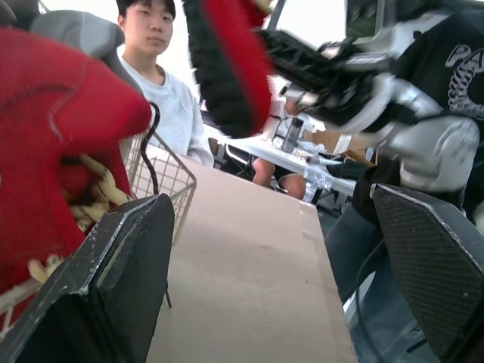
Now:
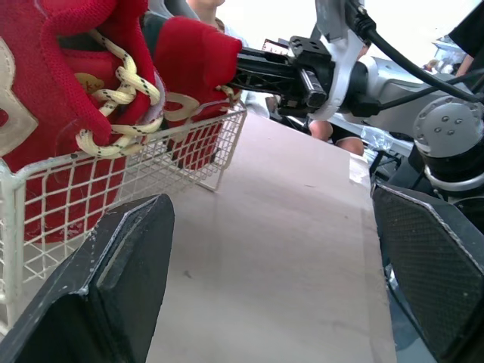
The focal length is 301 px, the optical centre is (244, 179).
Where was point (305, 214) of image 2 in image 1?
[265, 285]
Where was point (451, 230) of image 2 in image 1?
on the gripper
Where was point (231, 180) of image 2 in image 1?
[180, 253]
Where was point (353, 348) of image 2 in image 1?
out of view
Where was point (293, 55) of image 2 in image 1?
moved
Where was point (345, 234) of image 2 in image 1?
[309, 305]
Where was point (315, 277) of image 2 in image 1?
out of view
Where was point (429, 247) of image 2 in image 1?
on the gripper
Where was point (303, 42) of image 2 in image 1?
moved
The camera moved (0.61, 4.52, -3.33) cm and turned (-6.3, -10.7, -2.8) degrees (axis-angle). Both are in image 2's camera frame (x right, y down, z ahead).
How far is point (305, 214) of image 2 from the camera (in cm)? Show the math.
In image 1: (265, 285)
Lens distortion: small
With the camera's turn undone = (265, 285) rotated by (6.3, 10.7, 2.8) degrees = (317, 254)
Parallax in y = 254 - 214 = 40 px
Pixels from centre = 254 - 179 = 75 px
Depth = (focal length × move down - pixels from centre × move ahead) / parallax = (301 × 4.52 - 75 × (-3.33)) / 40 = (1360.52 - (-249.75)) / 40 = 1610.27 / 40 = 40.3 cm
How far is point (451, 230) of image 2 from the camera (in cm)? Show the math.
In image 1: it moves with the camera, so can't triangulate
Depth ≈ 6.5 cm
